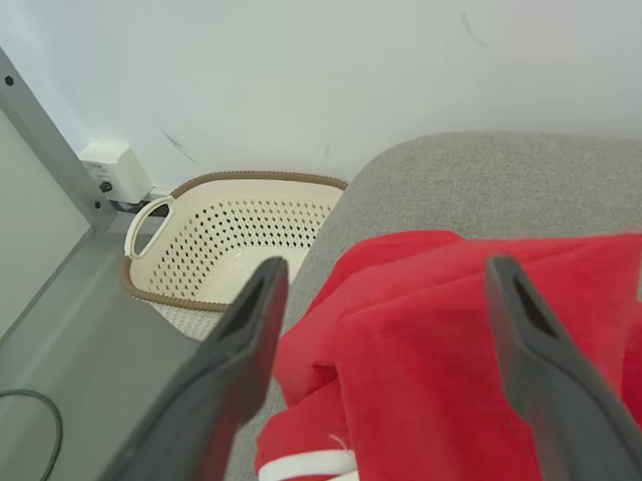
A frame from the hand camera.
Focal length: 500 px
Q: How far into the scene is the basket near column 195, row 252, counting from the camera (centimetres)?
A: around 69 centimetres
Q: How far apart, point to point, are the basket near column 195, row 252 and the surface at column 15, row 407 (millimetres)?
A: around 305 millimetres
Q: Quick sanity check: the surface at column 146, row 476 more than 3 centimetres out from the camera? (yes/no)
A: yes
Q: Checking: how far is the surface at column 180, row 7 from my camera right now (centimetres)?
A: around 50 centimetres
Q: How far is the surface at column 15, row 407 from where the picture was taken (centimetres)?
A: around 69 centimetres
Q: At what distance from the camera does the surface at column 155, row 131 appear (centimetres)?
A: around 63 centimetres
